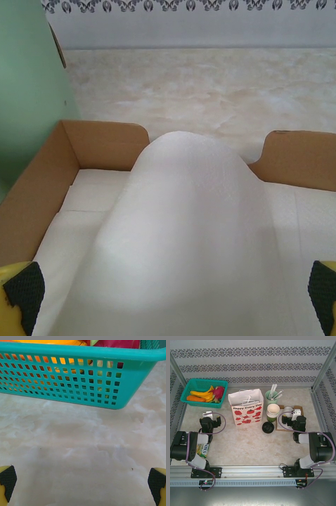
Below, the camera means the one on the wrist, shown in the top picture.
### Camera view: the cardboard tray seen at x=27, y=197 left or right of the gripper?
left

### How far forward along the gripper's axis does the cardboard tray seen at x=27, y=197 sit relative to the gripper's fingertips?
~78 millimetres

